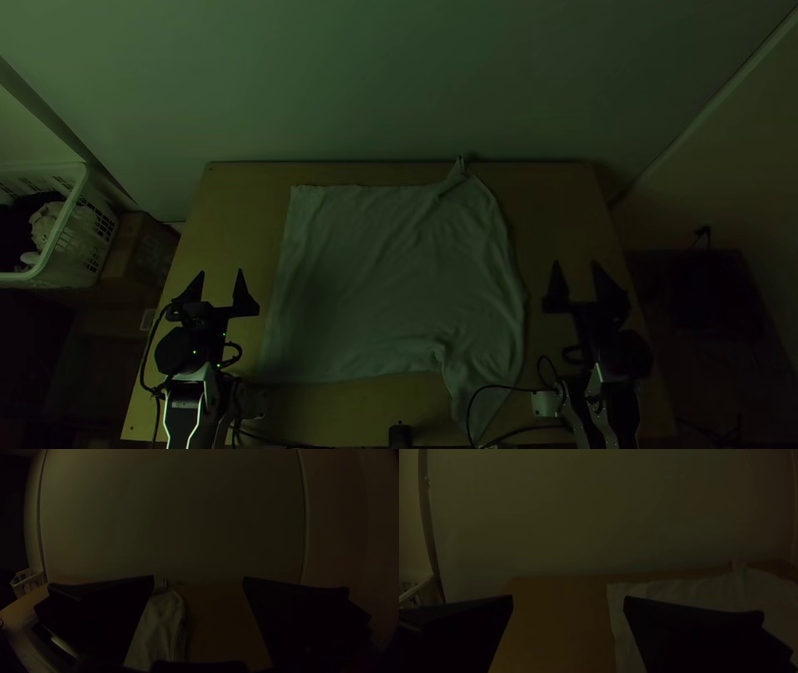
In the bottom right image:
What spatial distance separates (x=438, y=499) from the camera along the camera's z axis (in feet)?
1.549

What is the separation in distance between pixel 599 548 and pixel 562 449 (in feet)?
1.046

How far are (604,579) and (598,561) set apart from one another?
66 mm

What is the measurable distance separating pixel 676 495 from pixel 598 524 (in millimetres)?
272

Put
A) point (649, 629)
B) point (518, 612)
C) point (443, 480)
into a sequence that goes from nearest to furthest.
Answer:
point (649, 629) < point (518, 612) < point (443, 480)

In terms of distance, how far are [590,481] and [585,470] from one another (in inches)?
1.38

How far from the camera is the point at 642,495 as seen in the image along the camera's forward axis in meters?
0.537

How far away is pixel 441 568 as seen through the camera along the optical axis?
562 mm

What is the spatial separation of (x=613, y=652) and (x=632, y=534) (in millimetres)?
379

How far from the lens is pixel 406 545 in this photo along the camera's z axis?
520 mm

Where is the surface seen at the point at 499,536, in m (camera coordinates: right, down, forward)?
(-0.314, -0.077, 0.543)

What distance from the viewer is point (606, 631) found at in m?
0.335

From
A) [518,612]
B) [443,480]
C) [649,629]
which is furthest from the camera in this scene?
[443,480]

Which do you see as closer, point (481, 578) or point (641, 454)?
point (641, 454)

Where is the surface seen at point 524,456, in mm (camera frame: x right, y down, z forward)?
(-209, -310, 467)

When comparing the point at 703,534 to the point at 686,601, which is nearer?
the point at 686,601

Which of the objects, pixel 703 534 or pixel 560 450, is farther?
pixel 703 534

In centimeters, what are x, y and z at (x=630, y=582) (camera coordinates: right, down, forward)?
(9.0, 6.2, 52.6)

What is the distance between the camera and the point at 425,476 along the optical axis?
435 millimetres

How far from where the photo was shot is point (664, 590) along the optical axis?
468mm

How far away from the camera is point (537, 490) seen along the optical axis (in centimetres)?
50.7

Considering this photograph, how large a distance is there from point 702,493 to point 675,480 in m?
0.117

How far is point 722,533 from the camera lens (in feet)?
1.959
